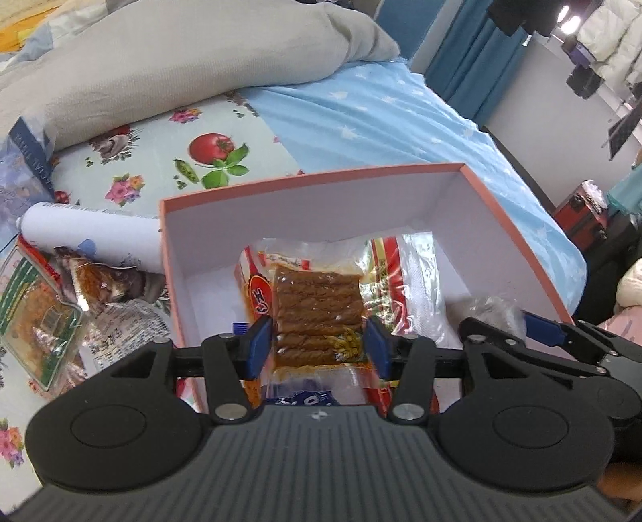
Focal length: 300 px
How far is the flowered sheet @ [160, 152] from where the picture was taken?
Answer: around 37.2 cm
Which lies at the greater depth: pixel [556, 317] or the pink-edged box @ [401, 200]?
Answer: the pink-edged box @ [401, 200]
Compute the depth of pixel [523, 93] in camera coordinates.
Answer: around 153.0 cm
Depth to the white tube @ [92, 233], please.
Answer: around 23.6 cm
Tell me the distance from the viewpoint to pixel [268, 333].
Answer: around 12.7 cm
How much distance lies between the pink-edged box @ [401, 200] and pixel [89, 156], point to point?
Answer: around 45.6 cm
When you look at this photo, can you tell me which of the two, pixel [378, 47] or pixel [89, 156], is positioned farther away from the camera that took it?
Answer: pixel [378, 47]
